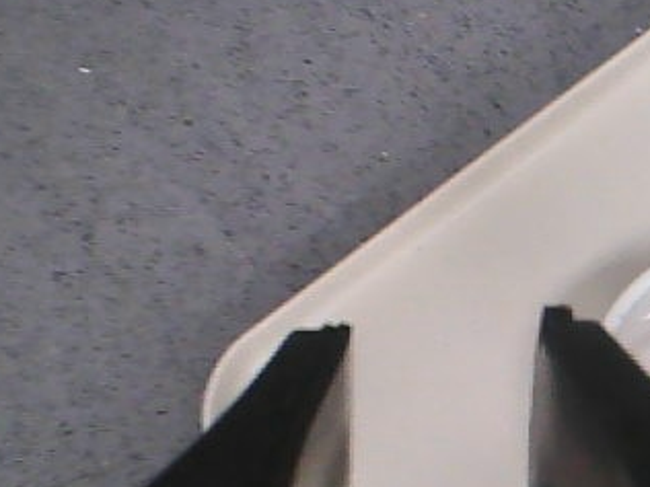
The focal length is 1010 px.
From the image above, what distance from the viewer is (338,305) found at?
38.6 cm

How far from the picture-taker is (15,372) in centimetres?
41.7

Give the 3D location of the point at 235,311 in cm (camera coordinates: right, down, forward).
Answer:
(-3.4, 2.6, 40.0)

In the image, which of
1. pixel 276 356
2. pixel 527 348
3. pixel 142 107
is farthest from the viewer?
pixel 142 107

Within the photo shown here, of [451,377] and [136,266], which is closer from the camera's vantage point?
[451,377]

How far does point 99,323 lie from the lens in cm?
41.3

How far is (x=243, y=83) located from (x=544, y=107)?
12.7 centimetres

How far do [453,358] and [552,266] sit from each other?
5.0cm

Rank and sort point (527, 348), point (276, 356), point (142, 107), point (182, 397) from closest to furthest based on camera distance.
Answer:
point (276, 356) → point (527, 348) → point (182, 397) → point (142, 107)

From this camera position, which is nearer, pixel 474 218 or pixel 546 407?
pixel 546 407

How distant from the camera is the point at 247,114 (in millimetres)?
421

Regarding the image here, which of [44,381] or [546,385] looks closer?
[546,385]

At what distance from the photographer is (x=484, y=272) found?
37.5 centimetres

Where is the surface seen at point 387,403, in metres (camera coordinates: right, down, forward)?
(0.023, 0.058, 0.372)

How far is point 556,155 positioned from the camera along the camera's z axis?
1.241ft

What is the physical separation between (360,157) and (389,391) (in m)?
0.094

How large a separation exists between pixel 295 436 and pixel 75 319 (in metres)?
0.339

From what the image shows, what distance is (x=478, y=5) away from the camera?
0.408 meters

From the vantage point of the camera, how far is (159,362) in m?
0.402

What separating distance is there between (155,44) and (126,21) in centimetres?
1.9

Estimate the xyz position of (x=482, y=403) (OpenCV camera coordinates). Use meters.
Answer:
(0.056, 0.057, 0.364)

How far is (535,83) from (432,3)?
58 mm

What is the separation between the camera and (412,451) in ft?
1.201
